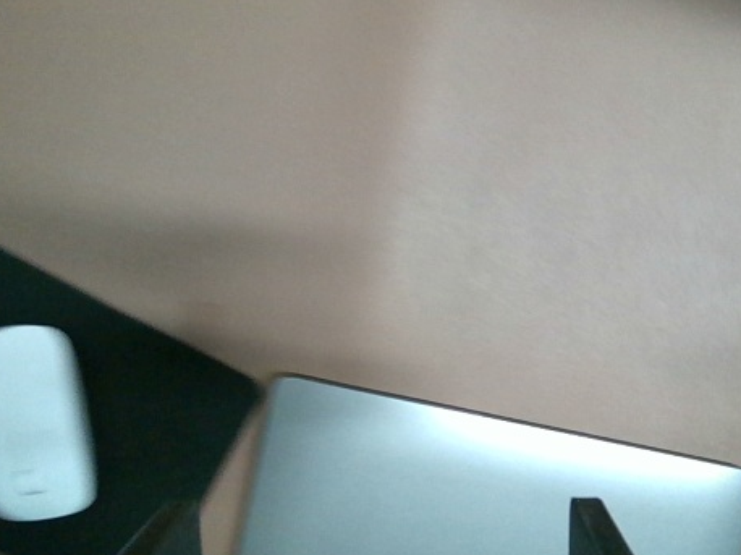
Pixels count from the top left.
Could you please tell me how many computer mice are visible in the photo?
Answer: There is one computer mouse visible.
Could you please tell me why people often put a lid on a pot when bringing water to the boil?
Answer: A lid traps heat and steam, so the water boils sooner.
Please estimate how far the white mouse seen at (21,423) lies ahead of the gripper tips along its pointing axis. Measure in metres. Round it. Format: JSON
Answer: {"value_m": 0.17}
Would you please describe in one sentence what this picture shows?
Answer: The slightly blurry picture shows a beige surface with a white mouse on a dark mat at the left and a flat, shiny silver object at the bottom, with dark gripper tips at the lower edge.
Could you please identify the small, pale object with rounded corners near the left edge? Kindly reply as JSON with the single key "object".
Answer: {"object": "computer mouse"}
